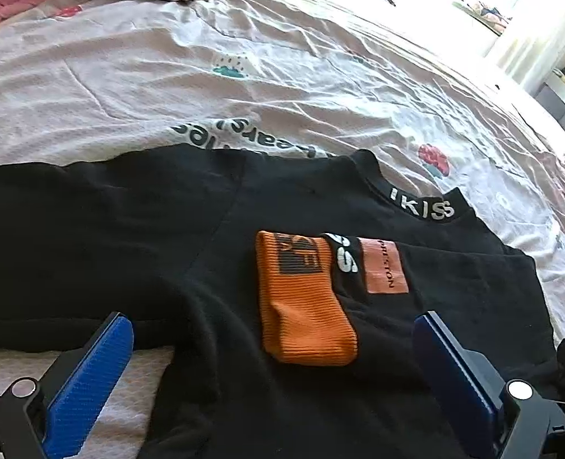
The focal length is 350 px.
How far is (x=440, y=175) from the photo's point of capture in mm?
421

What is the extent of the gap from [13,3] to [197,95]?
1.312ft

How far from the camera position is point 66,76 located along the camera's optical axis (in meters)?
0.275

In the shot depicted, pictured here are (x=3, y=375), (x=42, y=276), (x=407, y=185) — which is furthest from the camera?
(x=407, y=185)

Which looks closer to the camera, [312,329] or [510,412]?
[510,412]

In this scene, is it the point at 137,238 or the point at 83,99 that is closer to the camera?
the point at 137,238

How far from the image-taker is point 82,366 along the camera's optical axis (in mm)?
75

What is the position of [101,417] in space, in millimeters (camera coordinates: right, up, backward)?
(-86, -91, -131)

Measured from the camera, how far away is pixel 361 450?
15.5cm

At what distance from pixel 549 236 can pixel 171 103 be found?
0.592 m

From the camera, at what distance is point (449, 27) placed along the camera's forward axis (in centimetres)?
218.5

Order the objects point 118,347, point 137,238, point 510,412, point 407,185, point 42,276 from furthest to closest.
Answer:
point 407,185
point 137,238
point 42,276
point 118,347
point 510,412

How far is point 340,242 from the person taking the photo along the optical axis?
24.3 centimetres

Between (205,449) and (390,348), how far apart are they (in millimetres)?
120

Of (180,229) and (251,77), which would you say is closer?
(180,229)

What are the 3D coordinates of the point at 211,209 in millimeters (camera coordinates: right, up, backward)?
(-48, 14, -229)

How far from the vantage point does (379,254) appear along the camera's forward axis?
0.864 feet

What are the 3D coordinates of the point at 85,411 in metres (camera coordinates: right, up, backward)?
(-0.051, -0.048, -0.071)

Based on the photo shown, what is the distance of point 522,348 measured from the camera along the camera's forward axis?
26.7cm

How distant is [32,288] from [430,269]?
11.63 inches

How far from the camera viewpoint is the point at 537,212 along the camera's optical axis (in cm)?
48.8

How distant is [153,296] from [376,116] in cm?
36.5

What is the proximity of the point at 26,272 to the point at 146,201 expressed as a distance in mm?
91
